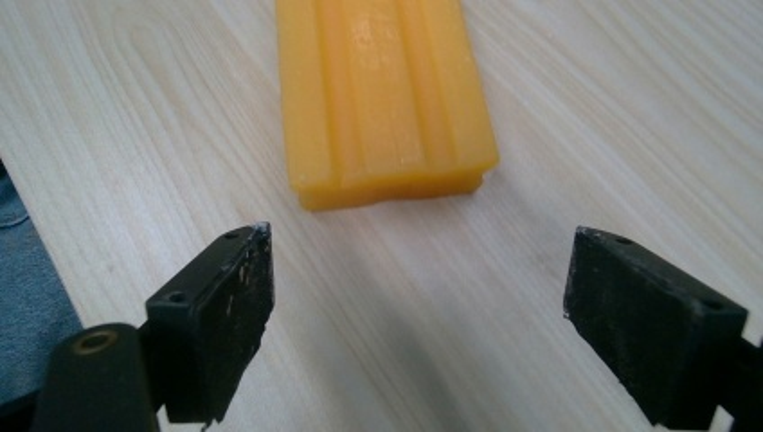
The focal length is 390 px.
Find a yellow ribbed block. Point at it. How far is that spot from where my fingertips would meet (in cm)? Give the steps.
Where the fingertips would meet: at (411, 238), depth ≈ 11.2 cm
Yellow ribbed block: at (387, 130), depth ≈ 13.5 cm
Ahead = object depth − fingertip depth = 13.5 − 11.2 = 2.3 cm
Right of the fingertips ≈ -0.6 cm
Down from the fingertips ≈ -3.6 cm
Distance = √(ahead² + right² + down²) = √(2.3² + (-0.6)² + (-3.6)²) = 4.3 cm
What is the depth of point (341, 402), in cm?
13.9
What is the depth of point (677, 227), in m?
0.162
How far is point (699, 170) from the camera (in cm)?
16.9
